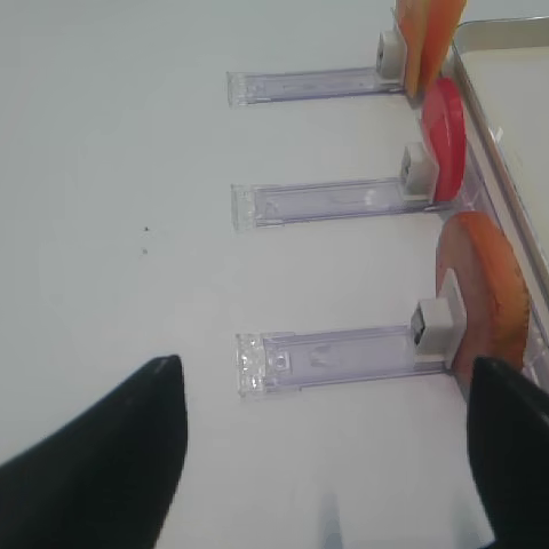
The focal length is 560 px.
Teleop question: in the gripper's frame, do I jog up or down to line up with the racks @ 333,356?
Down.

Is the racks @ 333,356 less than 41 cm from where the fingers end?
Yes.

